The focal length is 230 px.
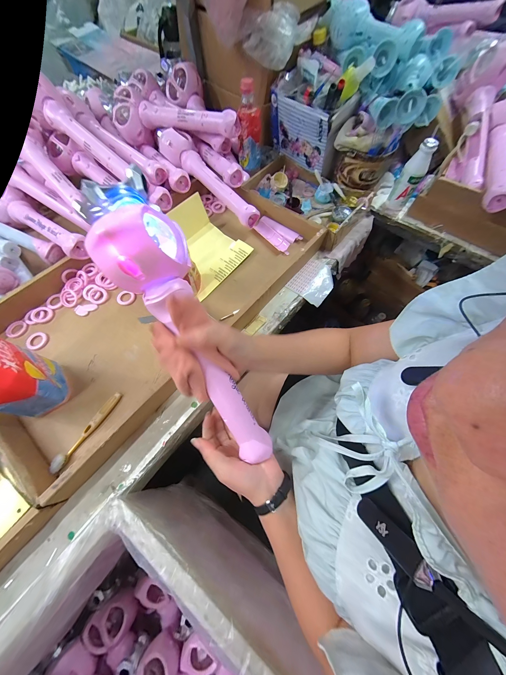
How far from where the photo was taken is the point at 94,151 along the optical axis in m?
0.501

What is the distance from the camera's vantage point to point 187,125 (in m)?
0.555

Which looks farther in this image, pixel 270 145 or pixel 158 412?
pixel 270 145

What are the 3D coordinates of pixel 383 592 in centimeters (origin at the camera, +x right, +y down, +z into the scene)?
(9.7, 19.0, 16.9)

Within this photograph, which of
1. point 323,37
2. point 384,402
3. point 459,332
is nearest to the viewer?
point 459,332

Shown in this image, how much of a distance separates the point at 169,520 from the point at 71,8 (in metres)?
2.040

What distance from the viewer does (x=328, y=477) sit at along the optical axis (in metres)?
0.252

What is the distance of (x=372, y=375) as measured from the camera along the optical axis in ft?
0.892

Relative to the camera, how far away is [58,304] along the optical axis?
49.0 centimetres

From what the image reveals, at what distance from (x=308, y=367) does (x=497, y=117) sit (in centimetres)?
78.3

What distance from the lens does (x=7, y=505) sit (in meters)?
0.307

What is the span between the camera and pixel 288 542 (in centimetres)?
28.7

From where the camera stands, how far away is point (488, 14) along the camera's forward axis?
2.759 feet

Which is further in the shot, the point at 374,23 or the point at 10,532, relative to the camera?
the point at 374,23

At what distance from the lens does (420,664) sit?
5.38 inches

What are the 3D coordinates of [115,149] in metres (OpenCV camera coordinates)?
(-0.334, -0.454, 0.550)

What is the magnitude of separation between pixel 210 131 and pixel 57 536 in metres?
0.833

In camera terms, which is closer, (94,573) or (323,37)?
(94,573)

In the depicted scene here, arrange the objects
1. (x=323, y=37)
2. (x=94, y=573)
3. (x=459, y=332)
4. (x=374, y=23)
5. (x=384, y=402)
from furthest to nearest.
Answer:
(x=323, y=37) → (x=374, y=23) → (x=94, y=573) → (x=384, y=402) → (x=459, y=332)

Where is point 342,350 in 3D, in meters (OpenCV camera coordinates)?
(0.138, 0.021, 0.353)

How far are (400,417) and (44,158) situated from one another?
31.66 inches

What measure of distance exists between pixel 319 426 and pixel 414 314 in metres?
0.209

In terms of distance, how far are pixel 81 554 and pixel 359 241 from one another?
2.593ft
